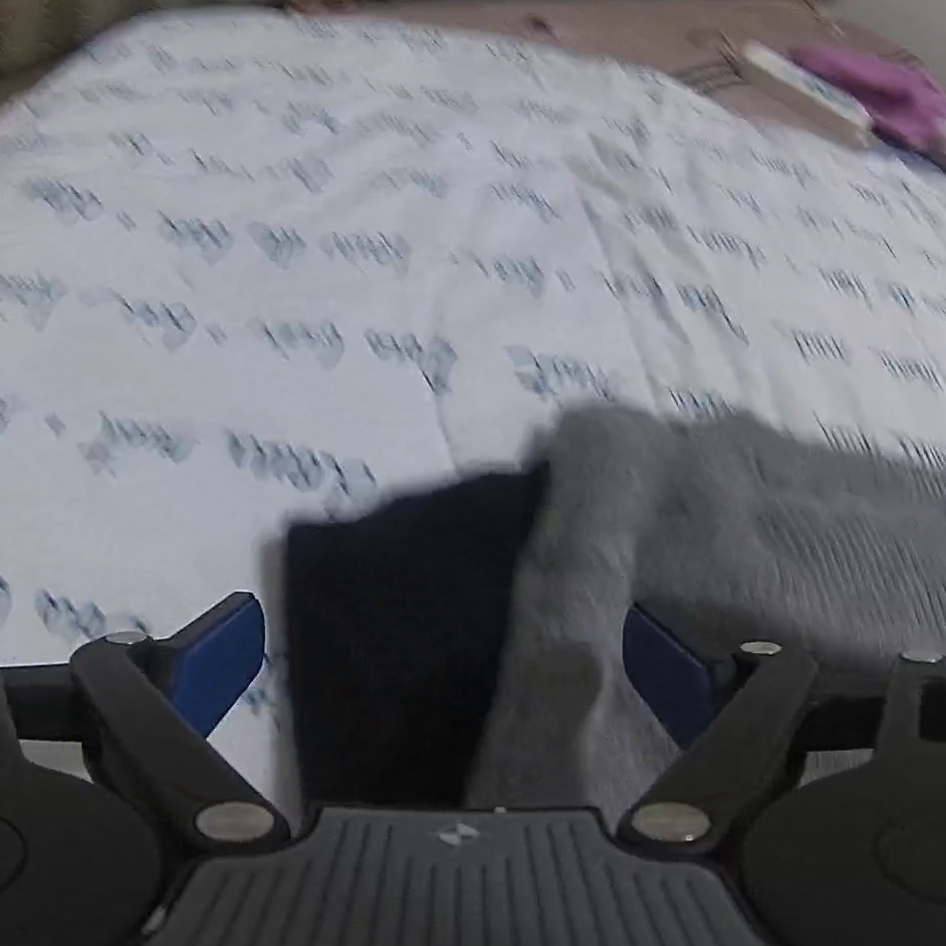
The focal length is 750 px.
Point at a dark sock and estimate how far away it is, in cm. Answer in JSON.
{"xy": [405, 622], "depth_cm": 18.5}
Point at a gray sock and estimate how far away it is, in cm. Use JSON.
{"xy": [814, 553], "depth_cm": 23.7}
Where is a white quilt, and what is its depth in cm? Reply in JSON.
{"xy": [266, 284], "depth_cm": 30.2}
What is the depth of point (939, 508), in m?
0.271
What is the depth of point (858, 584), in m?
0.229
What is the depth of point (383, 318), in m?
0.296
